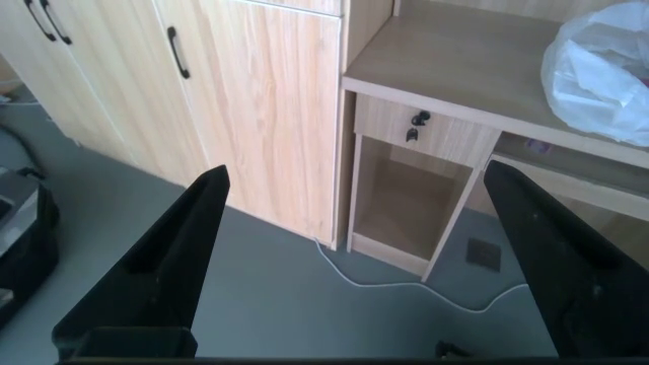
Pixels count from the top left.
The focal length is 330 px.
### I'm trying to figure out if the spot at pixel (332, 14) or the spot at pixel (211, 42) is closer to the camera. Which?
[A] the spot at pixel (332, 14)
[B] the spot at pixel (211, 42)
A

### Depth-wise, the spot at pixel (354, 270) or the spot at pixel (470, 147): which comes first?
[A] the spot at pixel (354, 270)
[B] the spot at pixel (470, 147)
B

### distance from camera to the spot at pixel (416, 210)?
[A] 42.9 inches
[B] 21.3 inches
A

